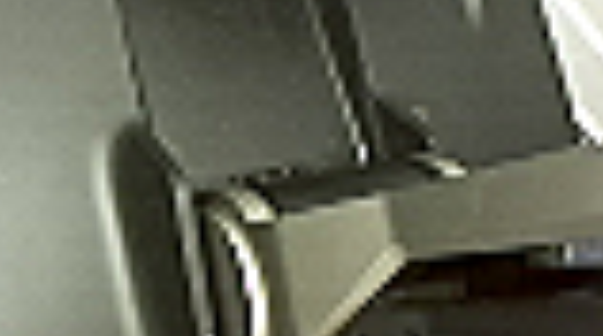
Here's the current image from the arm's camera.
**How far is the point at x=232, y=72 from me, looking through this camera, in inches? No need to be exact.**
21 inches

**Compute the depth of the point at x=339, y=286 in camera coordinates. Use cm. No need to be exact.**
33 centimetres

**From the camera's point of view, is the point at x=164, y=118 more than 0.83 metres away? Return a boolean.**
false

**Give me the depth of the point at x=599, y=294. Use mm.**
270 millimetres

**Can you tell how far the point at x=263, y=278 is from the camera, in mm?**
364 millimetres

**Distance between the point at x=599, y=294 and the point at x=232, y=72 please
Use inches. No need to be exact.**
13 inches

